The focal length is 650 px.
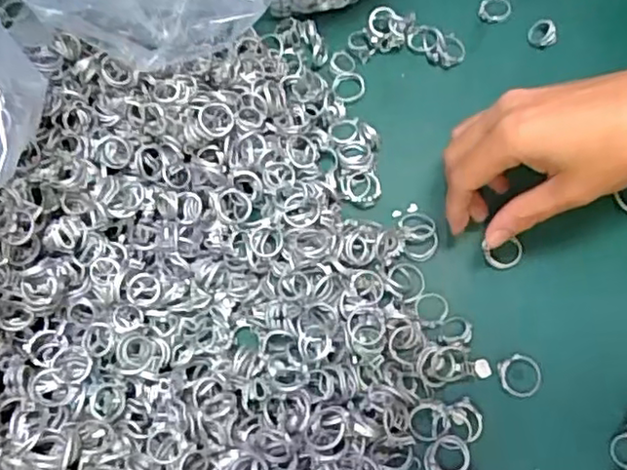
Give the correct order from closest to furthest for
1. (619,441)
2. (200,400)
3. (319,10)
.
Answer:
(619,441), (200,400), (319,10)

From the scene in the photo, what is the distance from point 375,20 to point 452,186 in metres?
0.162

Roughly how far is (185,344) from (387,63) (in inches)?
9.13

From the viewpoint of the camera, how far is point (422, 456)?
34.1cm

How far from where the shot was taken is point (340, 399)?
0.350 m

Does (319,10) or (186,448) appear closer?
(186,448)

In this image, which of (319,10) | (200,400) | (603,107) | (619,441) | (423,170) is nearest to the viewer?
(603,107)

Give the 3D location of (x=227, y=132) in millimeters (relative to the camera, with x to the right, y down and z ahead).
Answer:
(-53, -63, 401)

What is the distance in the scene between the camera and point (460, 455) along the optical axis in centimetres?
34.0

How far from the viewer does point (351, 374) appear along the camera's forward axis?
0.357 meters

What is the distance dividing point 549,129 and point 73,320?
0.278 metres

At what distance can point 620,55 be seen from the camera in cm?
42.0

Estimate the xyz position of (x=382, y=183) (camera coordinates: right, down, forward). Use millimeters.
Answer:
(43, -32, 406)

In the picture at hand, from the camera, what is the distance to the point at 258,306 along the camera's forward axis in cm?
38.5

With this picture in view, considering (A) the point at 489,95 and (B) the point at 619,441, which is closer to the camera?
(B) the point at 619,441

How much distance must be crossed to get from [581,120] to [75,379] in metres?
0.292

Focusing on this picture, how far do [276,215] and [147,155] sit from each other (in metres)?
0.094

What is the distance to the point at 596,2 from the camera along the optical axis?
1.415 feet

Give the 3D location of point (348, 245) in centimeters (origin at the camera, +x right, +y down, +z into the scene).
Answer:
(2.1, 0.6, 38.6)

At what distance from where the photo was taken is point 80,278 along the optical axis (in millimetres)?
379

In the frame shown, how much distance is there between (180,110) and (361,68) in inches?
5.14

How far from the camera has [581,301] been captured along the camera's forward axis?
363 millimetres
